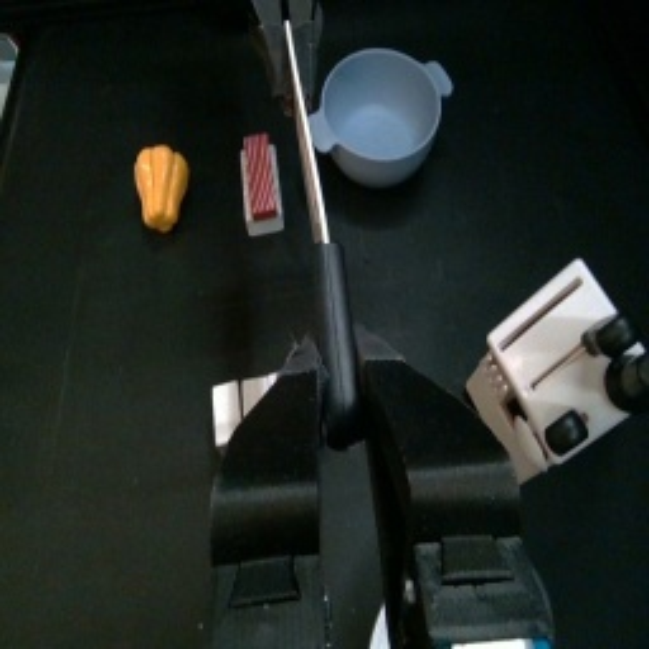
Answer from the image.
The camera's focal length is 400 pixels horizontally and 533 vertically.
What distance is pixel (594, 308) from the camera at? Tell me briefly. Somewhere near 9.3 in.
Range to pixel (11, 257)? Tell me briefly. 14.5 in from the camera.
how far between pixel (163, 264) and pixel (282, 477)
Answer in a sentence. I'd say 13.1 in.
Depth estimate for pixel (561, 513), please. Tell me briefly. 11.5 in.
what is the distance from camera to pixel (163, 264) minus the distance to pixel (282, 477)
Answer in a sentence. Depth difference is 11.6 in.
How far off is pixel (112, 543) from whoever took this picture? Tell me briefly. Roughly 11.1 in.
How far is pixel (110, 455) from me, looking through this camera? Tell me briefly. Maybe 12.0 in.
